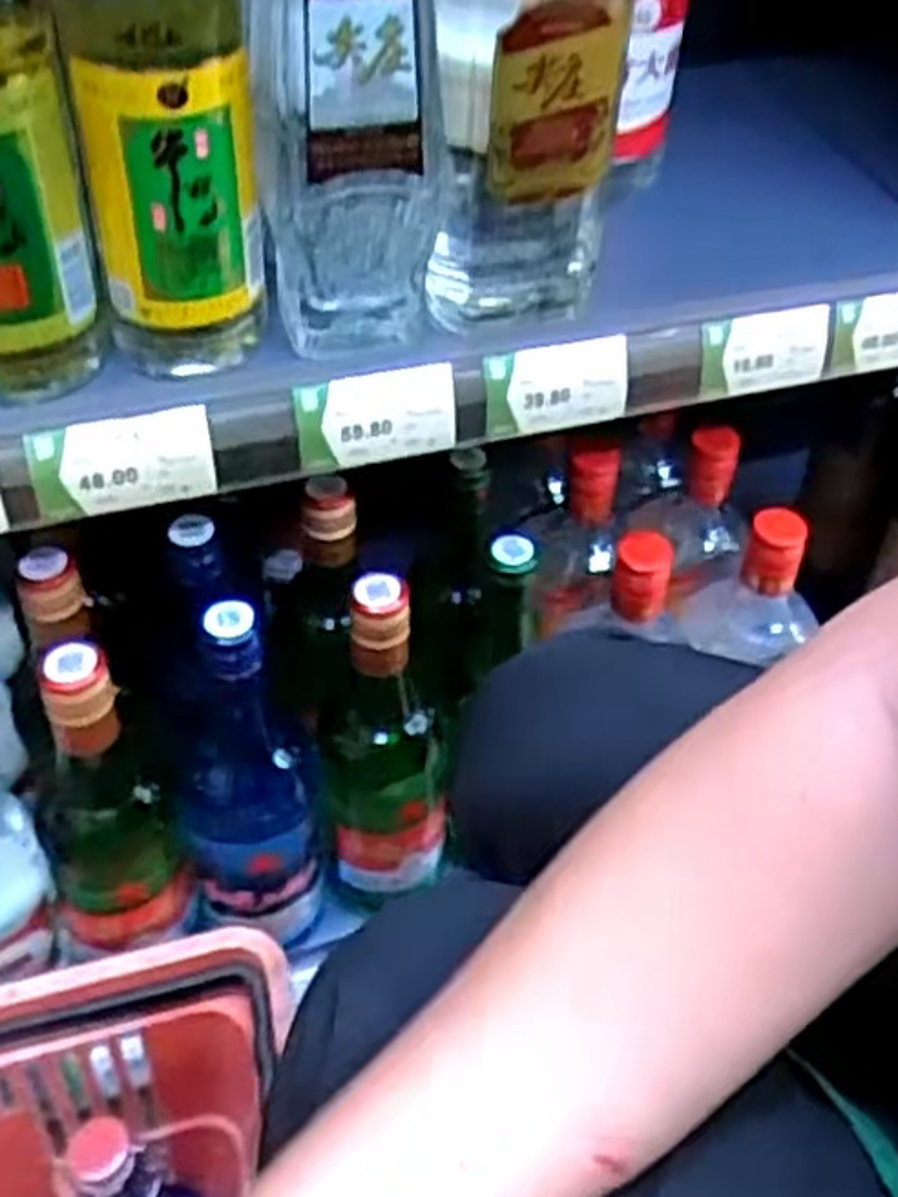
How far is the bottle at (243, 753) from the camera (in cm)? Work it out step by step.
Endpoints: (204, 610), (286, 948)
True size ≈ 18.3 cm
Size in the image = √((286 − 204)² + (948 − 610)²) = 348 px
Focal length ≈ 1180 px
Depth = focal length × true size ÷ size in the image = 1180 × 18.3 ÷ 348 = 62.1 cm
